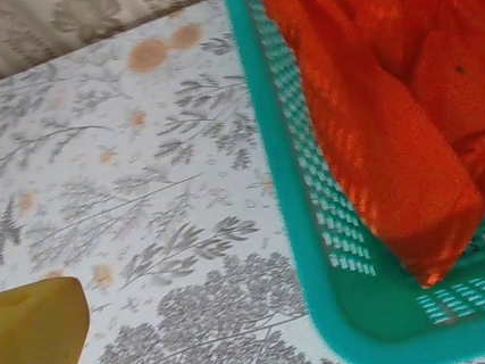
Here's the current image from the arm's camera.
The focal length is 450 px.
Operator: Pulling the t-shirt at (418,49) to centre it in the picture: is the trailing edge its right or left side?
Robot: Right
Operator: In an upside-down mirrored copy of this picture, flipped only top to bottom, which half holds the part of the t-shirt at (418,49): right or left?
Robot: Right
